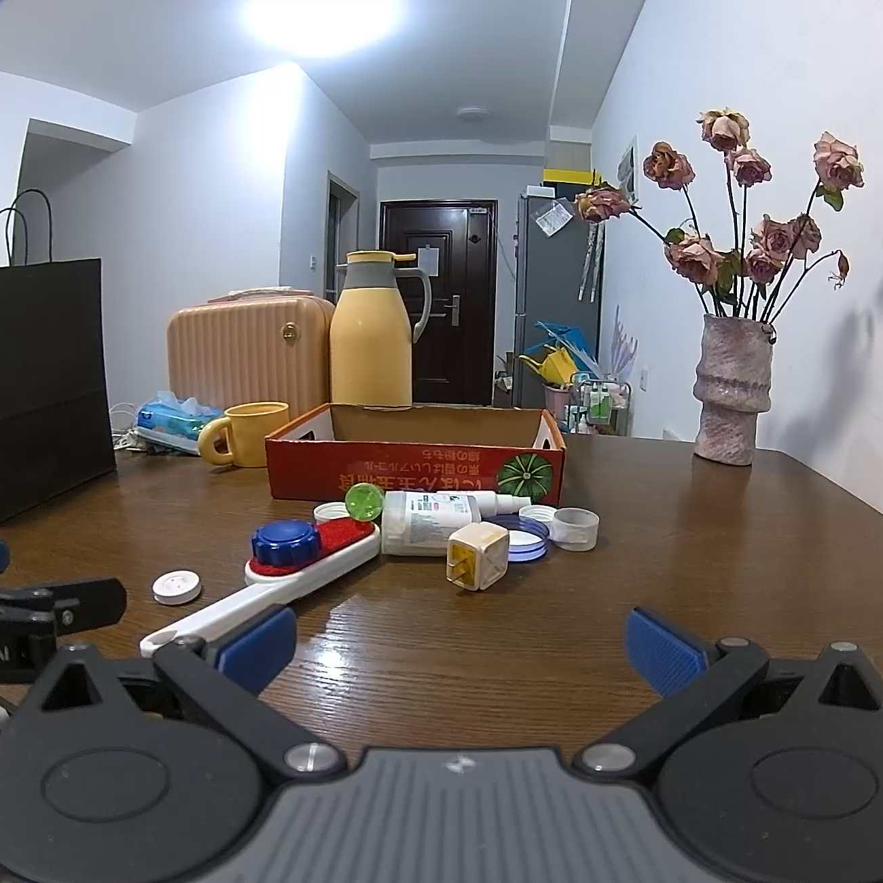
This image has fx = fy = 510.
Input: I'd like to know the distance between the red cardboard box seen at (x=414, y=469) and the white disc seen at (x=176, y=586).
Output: 0.267 m.
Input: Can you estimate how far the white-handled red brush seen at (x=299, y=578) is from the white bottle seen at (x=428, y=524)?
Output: 0.117 m.
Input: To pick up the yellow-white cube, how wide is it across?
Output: 0.048 m.
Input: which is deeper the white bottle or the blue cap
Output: The white bottle.
